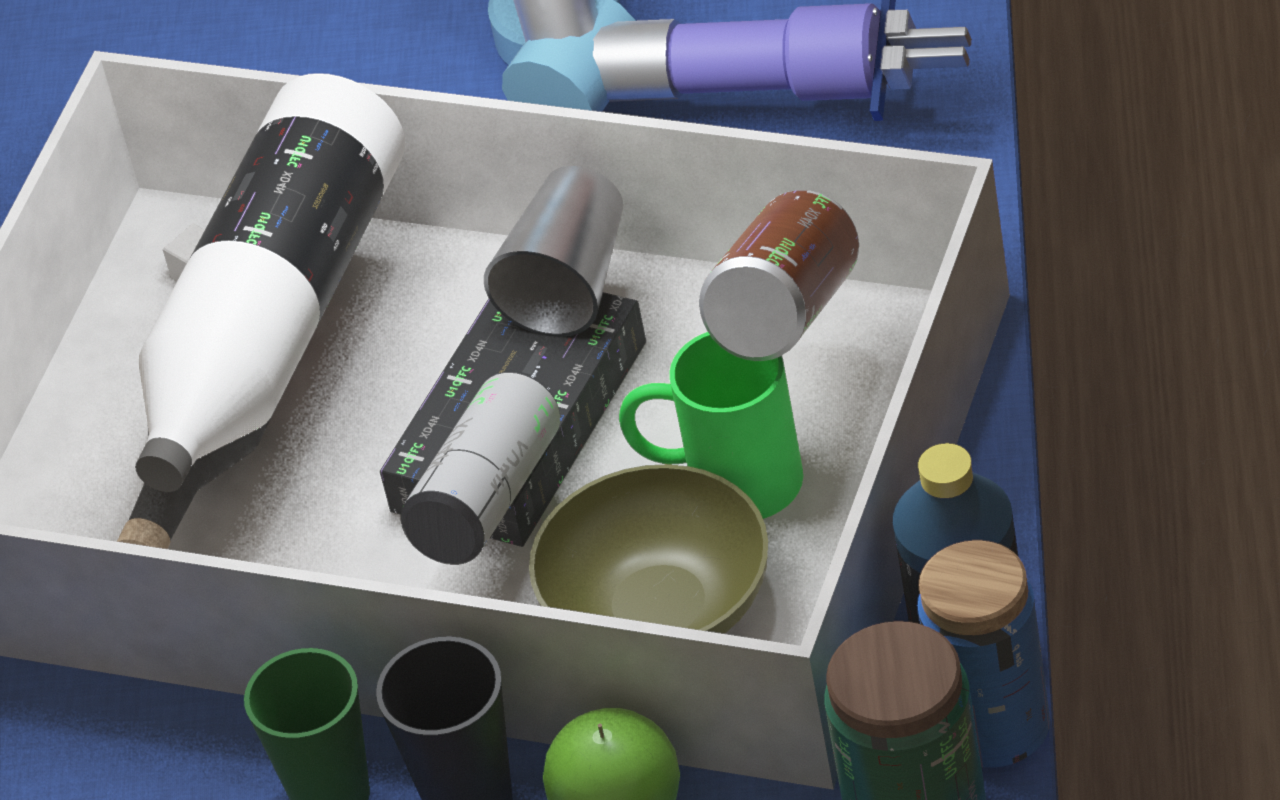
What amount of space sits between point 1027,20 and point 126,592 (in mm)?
1743

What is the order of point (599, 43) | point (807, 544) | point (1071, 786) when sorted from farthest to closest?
point (1071, 786) > point (599, 43) > point (807, 544)

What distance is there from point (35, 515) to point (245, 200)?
0.246 metres

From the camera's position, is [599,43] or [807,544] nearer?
[807,544]

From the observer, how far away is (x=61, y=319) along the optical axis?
3330 mm

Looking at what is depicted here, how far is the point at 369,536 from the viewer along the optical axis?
10.439ft

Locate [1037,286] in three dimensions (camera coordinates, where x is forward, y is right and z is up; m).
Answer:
(4.401, 0.337, 0.096)

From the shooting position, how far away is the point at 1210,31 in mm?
4581

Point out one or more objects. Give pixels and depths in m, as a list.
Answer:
- mug [727, 422]: 3.080 m
- bottle [264, 271]: 3.126 m

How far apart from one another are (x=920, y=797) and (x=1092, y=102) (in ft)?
5.691

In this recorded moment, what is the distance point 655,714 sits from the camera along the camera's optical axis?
9.840 ft

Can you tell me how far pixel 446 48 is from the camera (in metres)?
3.474

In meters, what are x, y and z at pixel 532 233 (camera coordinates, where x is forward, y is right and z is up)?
(3.183, -0.066, 0.102)

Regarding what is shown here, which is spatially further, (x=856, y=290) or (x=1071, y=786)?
(x=1071, y=786)

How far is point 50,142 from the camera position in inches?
129.52

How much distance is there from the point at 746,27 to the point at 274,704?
58.0cm

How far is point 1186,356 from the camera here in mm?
4323

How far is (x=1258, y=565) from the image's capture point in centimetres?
415.8
